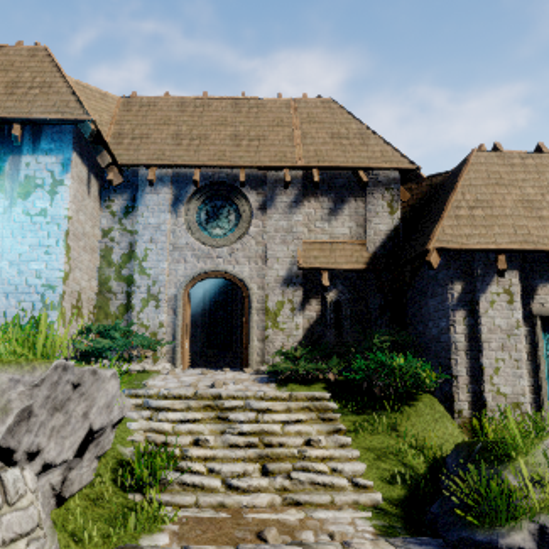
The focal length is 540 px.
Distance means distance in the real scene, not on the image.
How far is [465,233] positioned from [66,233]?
9.44m

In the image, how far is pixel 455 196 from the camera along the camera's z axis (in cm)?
1397

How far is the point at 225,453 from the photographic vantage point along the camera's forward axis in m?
9.94

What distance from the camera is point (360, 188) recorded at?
16.5 metres

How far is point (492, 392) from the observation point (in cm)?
1255

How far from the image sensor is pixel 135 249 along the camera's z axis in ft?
50.7

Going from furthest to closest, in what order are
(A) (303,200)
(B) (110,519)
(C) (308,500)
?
(A) (303,200) → (C) (308,500) → (B) (110,519)

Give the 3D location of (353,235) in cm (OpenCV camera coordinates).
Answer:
(226, -117, 1622)

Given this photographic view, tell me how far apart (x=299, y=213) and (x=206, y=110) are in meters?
4.99

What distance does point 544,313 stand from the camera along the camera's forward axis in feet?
42.7

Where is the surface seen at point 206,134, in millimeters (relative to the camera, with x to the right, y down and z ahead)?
(-2178, -4417, 16730)

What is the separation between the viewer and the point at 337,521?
29.1 ft

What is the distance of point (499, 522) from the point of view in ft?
24.7

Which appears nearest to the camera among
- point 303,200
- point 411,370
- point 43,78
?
point 411,370

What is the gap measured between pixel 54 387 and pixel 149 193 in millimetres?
11642

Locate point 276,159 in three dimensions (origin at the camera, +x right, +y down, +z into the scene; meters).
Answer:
(-0.02, -3.42, 16.02)

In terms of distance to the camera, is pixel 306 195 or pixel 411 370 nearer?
pixel 411 370

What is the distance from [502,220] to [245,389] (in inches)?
288

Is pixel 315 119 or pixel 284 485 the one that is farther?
pixel 315 119

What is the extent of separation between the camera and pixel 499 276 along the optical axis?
12.7m

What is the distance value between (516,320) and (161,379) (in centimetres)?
832

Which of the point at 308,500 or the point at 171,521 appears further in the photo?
the point at 308,500

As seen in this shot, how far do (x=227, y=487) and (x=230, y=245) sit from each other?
804cm
